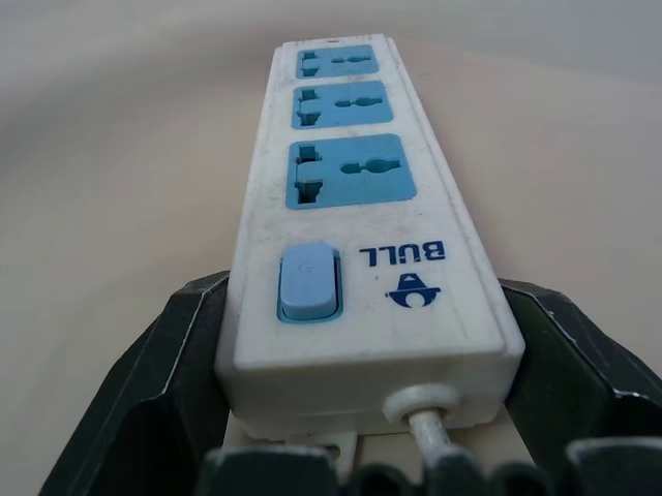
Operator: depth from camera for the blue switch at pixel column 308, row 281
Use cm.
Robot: roughly 7.6 centimetres
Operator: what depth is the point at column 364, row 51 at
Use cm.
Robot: roughly 16.6 centimetres
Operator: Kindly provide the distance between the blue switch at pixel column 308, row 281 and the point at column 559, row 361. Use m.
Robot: roughly 0.044 metres
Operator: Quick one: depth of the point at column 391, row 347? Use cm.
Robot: roughly 6.9 centimetres
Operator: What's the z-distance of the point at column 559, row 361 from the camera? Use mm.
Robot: roughly 64 millimetres
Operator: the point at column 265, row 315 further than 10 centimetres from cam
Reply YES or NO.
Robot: NO
